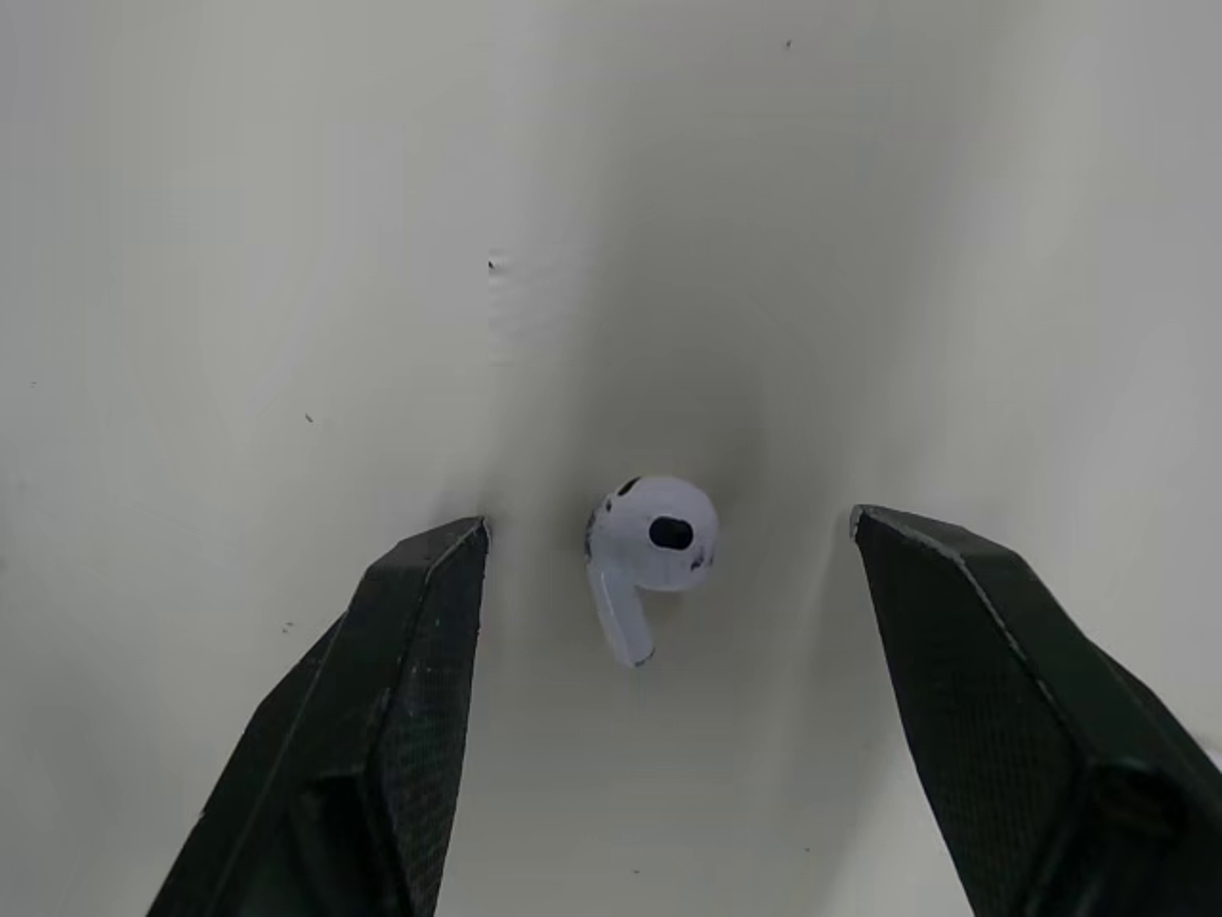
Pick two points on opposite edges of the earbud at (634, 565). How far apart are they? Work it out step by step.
True size ≈ 2.2 cm
Endpoints: (600, 617), (690, 484)
Apparent size = sqrt((690 - 600)^2 + (617 - 484)^2) = 161 px
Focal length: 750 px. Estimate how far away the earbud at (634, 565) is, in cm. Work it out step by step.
Depth = focal length * true size / apparent size = 750 * 2.2 / 161 = 10.2 cm
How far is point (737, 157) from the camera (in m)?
0.089
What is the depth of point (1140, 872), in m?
0.059
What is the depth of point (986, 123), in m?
0.089
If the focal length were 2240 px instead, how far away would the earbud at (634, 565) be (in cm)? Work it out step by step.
Depth = focal length * true size / apparent size = 2240 * 2.2 / 161 = 30.6 cm
